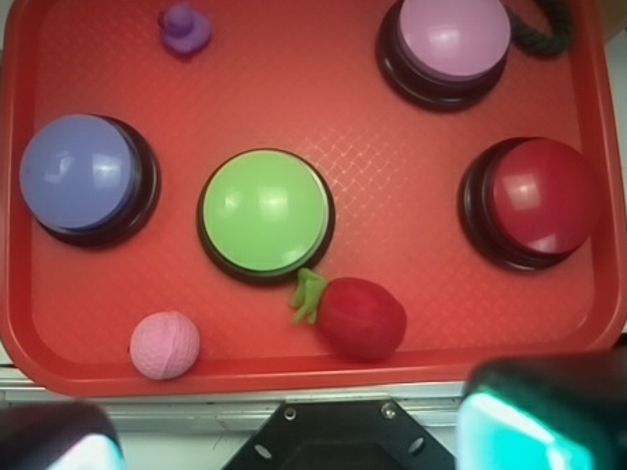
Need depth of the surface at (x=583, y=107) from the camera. 31.9 centimetres
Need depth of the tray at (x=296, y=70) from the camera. 31.6 centimetres
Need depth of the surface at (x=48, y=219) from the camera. 26.6 centimetres
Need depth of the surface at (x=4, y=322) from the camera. 27.6 centimetres
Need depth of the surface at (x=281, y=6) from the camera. 32.3 centimetres
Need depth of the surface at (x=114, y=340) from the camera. 28.7 centimetres
